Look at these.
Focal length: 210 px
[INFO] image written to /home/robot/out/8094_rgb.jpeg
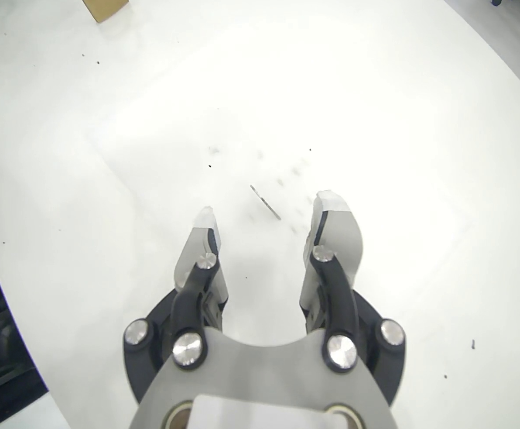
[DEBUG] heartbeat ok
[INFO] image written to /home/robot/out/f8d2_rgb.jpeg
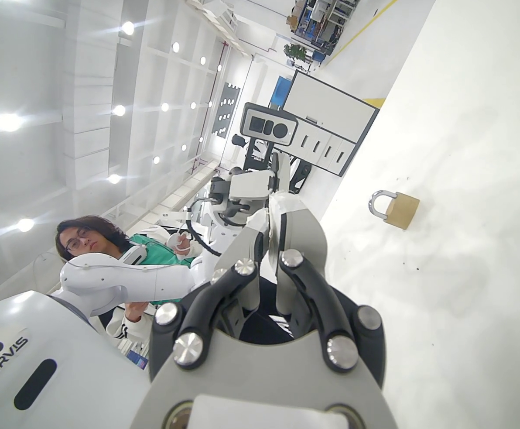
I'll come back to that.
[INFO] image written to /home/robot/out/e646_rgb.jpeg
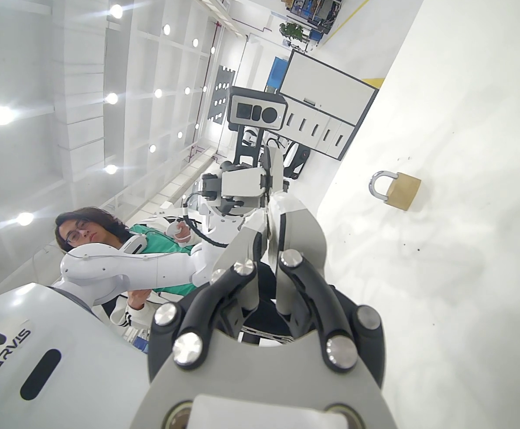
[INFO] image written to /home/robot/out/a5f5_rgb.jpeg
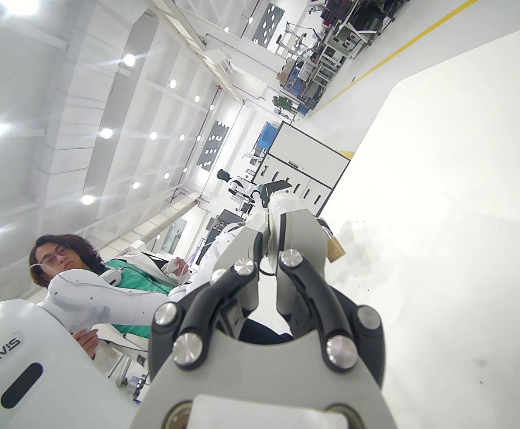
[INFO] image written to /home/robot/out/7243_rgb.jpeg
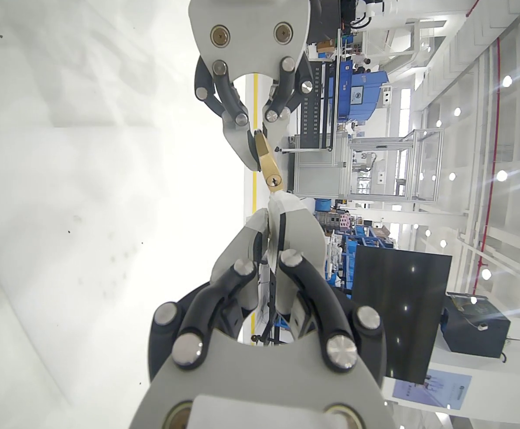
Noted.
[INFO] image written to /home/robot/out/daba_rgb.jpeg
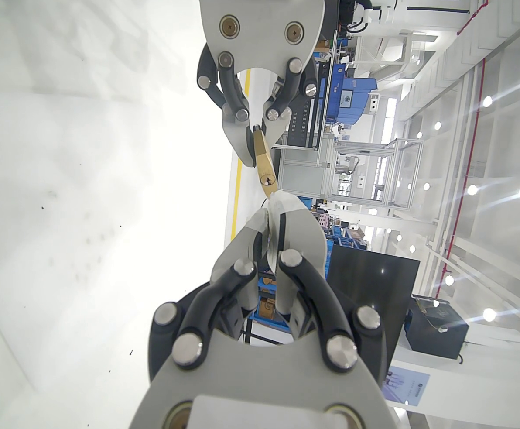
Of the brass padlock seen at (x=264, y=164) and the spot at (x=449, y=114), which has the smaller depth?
That's the brass padlock seen at (x=264, y=164).
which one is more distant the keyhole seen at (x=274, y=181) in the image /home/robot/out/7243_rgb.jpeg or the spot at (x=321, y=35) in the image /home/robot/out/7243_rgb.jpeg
My answer is the spot at (x=321, y=35) in the image /home/robot/out/7243_rgb.jpeg.
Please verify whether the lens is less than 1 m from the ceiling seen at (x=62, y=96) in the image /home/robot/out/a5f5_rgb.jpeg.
no
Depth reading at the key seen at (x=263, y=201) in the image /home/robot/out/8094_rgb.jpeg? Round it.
Close to 0.18 m.
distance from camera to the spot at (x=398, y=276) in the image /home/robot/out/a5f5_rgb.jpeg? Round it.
The spot at (x=398, y=276) in the image /home/robot/out/a5f5_rgb.jpeg sits about 0.28 m away.
